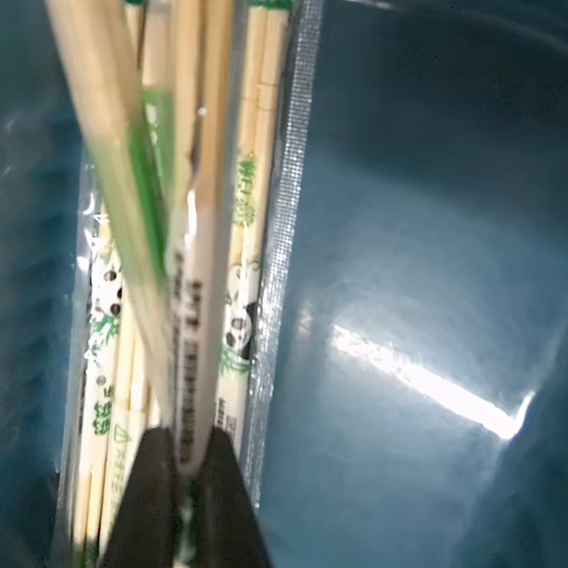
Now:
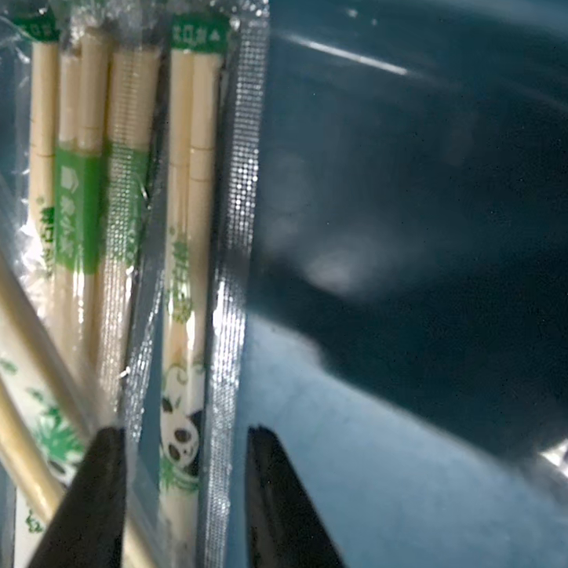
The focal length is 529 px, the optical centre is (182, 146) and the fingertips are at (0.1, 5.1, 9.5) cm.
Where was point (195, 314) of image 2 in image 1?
[255, 221]
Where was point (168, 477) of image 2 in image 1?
[225, 361]
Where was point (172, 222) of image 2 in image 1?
[240, 144]
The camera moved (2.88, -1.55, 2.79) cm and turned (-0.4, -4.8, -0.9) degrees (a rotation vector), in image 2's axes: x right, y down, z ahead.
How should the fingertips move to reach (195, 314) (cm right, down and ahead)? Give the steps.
Match in image 1: (255, 221)
Lens distortion: small
Corrected for the turn = (255, 221) rotated by (0.4, 4.8, 0.9) degrees = (300, 220)
Parallax in x = 300 - 195 = 105 px
Pixels from centre = 300 - 182 = 118 px
Depth = (focal length * move right - pixels from centre * move ahead) / parallax = (529 * 2.88 - 118 * 2.79) / 105 = (1523.52 - 329.22) / 105 = 1194.3 / 105 = 11.4 cm
Right of the camera ~ 0.3 cm
Down from the camera ~ 3.4 cm
Offset = (right, down, depth) - fingertips = (0.3, 3.4, 11.4) - (0.1, 5.1, 9.5) = (0.2, -1.7, 1.9) cm
Would the fingertips close on that exact spot? no
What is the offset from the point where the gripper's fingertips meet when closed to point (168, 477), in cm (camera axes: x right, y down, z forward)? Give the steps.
Match in image 1: (225, 361)
Lens distortion: small
Corrected for the turn = (225, 361) rotated by (0.4, 4.8, 0.9) degrees = (266, 360)
Parallax in y = 360 - 477 = -117 px
Pixels from centre = 360 - 146 = 214 px
Depth = (focal length * move down - pixels from centre * move ahead) / parallax = (529 * (-1.55) - 214 * 2.79) / (-117) = (-819.95 - 597.06) / (-117) = -1417.01 / (-117) = 12.1 cm
Right of the camera ~ -0.3 cm
Down from the camera ~ 7.1 cm
Offset = (right, down, depth) - fingertips = (-0.3, 7.1, 12.1) - (0.1, 5.1, 9.5) = (-0.4, 2.0, 2.6) cm
Would the fingertips close on that exact spot? no
